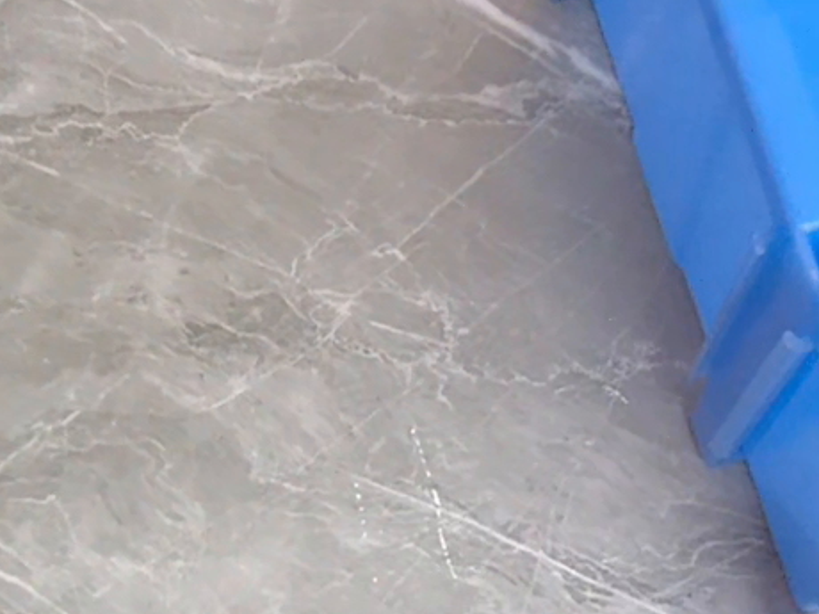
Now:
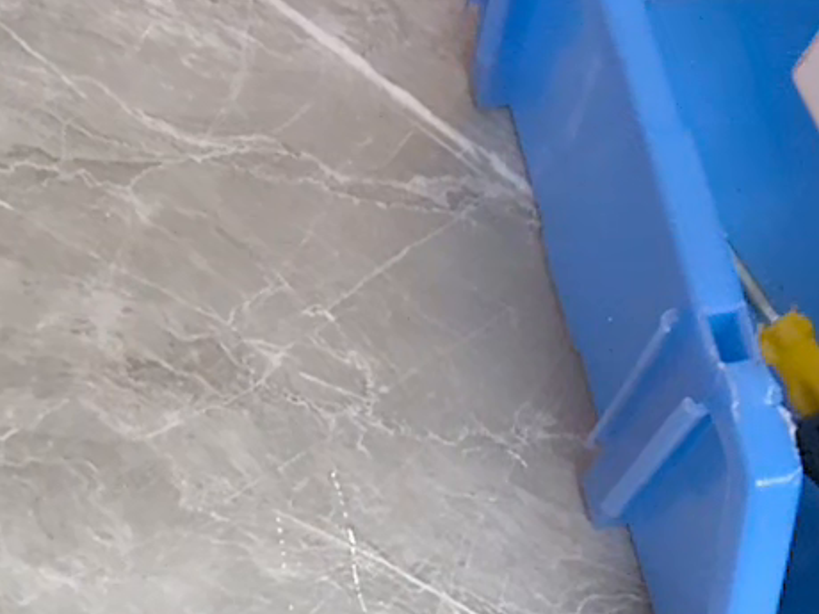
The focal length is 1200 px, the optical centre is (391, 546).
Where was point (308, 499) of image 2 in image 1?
[387, 460]
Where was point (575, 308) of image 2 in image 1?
[672, 219]
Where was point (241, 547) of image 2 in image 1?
[318, 518]
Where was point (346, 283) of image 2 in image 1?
[415, 217]
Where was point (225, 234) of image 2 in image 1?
[282, 176]
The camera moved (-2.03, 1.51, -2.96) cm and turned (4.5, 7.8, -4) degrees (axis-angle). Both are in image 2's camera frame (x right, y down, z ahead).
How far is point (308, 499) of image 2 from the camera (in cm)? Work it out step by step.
In image 1: (387, 460)
Lens distortion: small
With the camera's turn undone = (387, 460) rotated by (-4.5, -7.8, 4) degrees = (226, 548)
Disparity in x = 226 − 308 = -82 px
Pixels from centre = 226 − 391 = -165 px
Depth = (focal length × move right − pixels from centre × move ahead) / disparity = (1200 × (-2.03) − (-165) × (-2.96)) / (-82) = (-2436 − 488.4) / (-82) = -2924.4 / (-82) = 35.7 cm
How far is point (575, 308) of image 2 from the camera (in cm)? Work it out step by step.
In image 1: (672, 219)
Lens distortion: small, but non-square pixels can throw off triangulation
Estimated depth ≈ 36.2 cm
